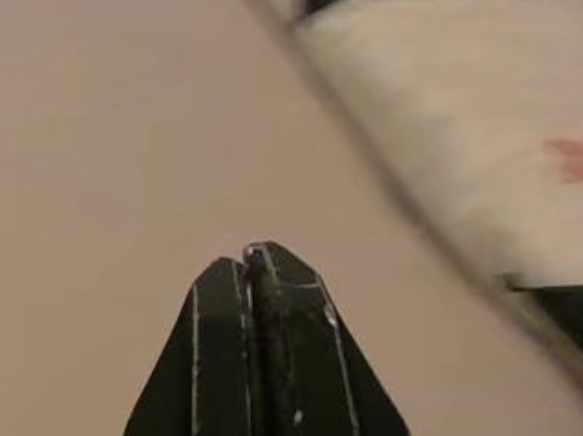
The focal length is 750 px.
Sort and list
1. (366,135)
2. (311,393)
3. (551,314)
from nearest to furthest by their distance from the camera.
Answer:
(311,393) → (551,314) → (366,135)

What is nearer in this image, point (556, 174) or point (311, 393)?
point (311, 393)

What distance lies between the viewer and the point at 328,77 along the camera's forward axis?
2.147ft

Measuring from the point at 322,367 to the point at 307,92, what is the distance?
602 millimetres

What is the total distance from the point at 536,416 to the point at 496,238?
116 mm

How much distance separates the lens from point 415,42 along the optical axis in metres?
0.594

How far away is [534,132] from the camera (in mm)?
547

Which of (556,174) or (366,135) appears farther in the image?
(366,135)

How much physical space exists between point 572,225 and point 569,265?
0.096ft

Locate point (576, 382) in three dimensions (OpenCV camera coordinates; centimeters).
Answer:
(18.5, 10.8, 52.3)

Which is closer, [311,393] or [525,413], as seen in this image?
[311,393]

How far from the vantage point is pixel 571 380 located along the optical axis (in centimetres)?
52.4

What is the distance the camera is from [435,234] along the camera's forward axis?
1.910ft

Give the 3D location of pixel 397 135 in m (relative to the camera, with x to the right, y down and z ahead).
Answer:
(0.078, -0.062, 0.584)

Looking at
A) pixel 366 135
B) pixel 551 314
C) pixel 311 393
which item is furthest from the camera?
pixel 366 135

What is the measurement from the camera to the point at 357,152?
0.627 m

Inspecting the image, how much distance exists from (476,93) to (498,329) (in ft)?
0.553

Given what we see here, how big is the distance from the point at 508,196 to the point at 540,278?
59 millimetres

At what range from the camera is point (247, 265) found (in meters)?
0.097

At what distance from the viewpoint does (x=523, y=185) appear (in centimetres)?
52.2

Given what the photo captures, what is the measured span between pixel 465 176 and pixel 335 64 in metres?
0.161

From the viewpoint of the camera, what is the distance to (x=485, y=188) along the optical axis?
1.732 feet

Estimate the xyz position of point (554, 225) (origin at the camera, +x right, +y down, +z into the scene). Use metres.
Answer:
(0.165, 0.004, 0.504)
